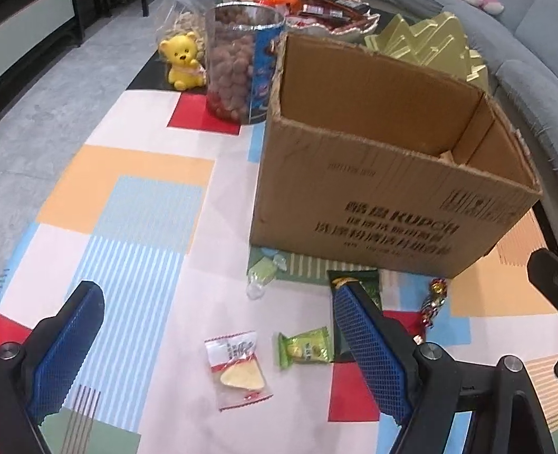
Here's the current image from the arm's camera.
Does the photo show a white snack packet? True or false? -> True
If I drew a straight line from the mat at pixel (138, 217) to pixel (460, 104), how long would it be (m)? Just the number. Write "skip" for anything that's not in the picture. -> 0.369
